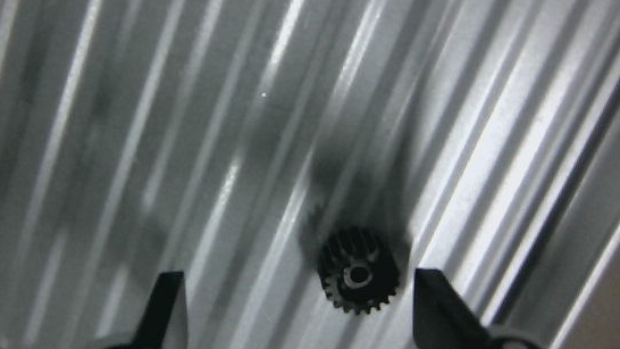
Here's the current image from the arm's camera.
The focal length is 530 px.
Find the true width of the small black bearing gear. (Unit: inches) Digits only. 0.8
